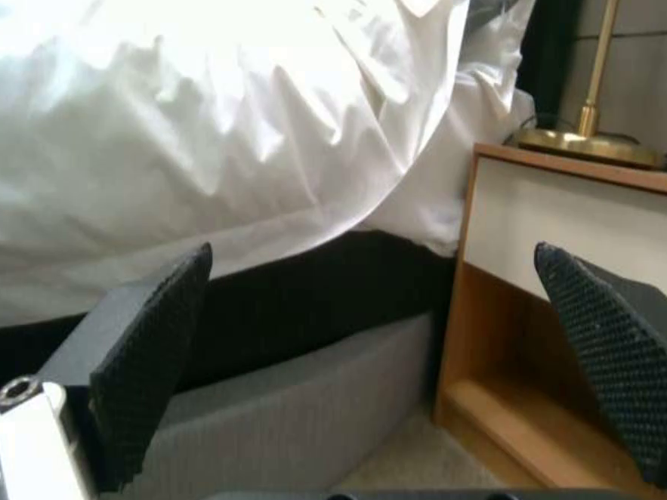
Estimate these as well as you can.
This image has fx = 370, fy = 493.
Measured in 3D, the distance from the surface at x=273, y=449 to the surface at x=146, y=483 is 17.0 cm.
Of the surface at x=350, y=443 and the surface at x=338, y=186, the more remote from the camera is the surface at x=350, y=443.
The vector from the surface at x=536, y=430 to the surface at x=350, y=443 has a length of 37.9 cm.
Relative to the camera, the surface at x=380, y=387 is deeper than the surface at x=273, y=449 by 15.4 cm.
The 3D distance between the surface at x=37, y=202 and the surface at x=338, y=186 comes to 28.0 cm.
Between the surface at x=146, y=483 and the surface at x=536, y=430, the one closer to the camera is the surface at x=146, y=483.
